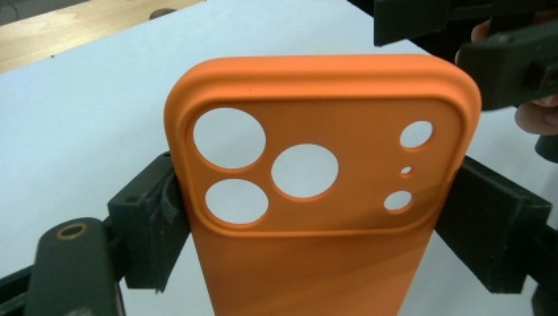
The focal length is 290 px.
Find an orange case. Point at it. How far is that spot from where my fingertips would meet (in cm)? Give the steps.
Where the fingertips would meet: pixel (303, 177), depth: about 11.4 cm
Orange case: pixel (323, 260), depth: about 8.9 cm
Forward = object depth - fingertip depth = 8.9 - 11.4 = -2.5 cm
Right of the fingertips: about 0.4 cm
Down from the fingertips: about 2.4 cm
Straight-line distance = sqrt(forward^2 + right^2 + down^2) = sqrt((-2.5)^2 + 0.4^2 + 2.4^2) = 3.5 cm
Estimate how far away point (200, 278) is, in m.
0.21
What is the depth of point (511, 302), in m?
0.25
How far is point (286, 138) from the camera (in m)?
0.06
